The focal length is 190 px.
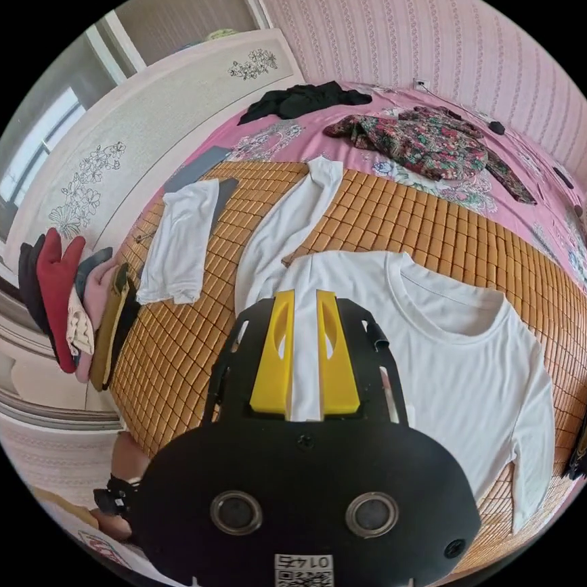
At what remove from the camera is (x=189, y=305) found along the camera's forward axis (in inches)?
13.61

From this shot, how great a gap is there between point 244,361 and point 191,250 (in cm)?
36.0

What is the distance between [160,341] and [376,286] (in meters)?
0.42

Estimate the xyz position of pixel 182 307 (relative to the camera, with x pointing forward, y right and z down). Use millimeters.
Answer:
(351, -226, 27)

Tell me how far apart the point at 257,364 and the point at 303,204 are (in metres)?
0.34

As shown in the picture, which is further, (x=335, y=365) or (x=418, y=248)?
(x=418, y=248)

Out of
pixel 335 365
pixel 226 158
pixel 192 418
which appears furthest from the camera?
pixel 226 158

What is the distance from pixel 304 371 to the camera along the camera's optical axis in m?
0.23

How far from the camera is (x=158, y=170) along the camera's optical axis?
0.57 m

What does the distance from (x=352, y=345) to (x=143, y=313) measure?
1.643ft

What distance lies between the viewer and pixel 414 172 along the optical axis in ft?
1.06

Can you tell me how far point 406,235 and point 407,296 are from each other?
0.11m

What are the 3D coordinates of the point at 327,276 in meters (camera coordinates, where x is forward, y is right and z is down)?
(0.271, 0.049, -0.024)

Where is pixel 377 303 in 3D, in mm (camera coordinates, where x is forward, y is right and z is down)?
(246, 115, 14)

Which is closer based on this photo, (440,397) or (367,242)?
(440,397)

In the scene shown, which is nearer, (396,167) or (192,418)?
(192,418)

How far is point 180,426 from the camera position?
0.26 metres

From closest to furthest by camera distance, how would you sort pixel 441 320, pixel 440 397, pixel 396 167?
pixel 440 397 → pixel 441 320 → pixel 396 167

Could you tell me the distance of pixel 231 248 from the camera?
0.36 meters

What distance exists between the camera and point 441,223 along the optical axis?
264 millimetres

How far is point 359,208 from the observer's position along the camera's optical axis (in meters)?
0.32

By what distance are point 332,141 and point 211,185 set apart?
35.3 cm

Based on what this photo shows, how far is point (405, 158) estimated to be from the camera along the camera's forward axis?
1.039 feet
